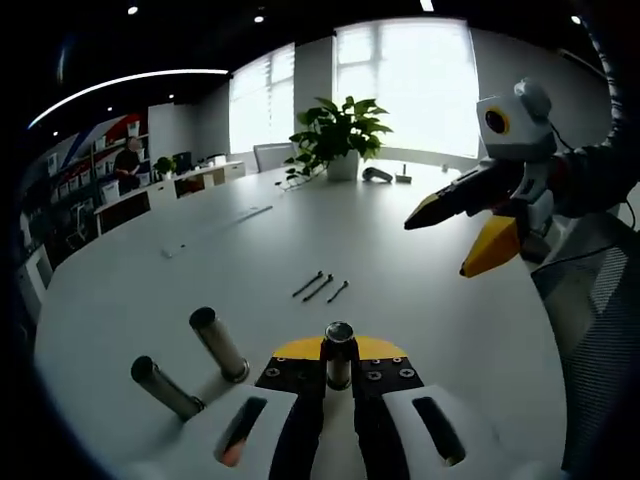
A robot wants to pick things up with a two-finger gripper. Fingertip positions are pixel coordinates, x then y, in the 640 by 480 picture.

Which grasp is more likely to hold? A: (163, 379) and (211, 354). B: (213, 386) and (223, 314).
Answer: B

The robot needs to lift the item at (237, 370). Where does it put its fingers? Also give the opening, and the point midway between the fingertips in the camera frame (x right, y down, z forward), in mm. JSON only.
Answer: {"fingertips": [[196, 360], [244, 332]], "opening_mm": 44, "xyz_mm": [-79, 71, 120]}

